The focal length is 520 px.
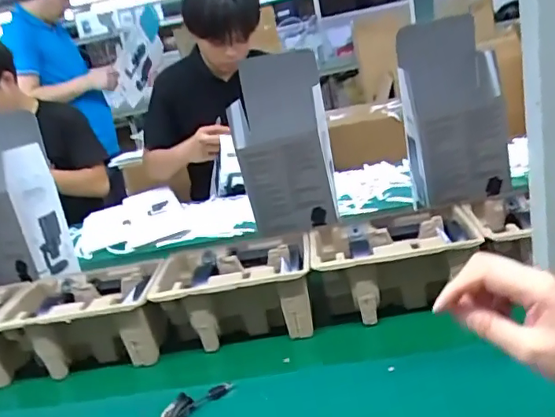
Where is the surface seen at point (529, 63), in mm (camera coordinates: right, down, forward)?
(233, -134, 483)

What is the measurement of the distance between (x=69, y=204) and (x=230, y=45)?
0.674 m

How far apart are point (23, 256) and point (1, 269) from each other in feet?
0.302

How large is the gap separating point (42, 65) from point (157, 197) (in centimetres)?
143.3

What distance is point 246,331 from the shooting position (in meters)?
0.774

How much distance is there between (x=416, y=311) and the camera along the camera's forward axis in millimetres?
739

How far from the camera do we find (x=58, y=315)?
0.727m

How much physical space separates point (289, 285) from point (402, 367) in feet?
0.574

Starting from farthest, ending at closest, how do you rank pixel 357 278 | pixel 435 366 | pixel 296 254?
pixel 296 254 → pixel 357 278 → pixel 435 366

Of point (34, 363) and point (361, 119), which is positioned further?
point (361, 119)

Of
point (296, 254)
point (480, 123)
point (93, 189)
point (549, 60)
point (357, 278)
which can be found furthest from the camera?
point (93, 189)

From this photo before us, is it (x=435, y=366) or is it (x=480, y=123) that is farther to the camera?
(x=480, y=123)

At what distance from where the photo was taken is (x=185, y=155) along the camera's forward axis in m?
1.461

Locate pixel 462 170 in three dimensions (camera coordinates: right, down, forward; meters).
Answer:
(0.312, -0.064, 0.880)

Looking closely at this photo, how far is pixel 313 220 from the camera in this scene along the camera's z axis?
3.105 feet

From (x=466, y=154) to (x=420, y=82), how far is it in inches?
5.68

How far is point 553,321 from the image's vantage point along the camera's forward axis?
34.0 centimetres

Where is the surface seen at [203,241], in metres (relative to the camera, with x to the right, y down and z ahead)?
(-0.161, 0.072, 1.146)

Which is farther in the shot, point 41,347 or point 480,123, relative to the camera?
point 480,123

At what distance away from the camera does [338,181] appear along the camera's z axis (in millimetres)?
1322

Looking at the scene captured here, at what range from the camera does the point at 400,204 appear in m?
1.086

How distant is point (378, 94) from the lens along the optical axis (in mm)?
2256

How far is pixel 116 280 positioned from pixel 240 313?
21.7 centimetres
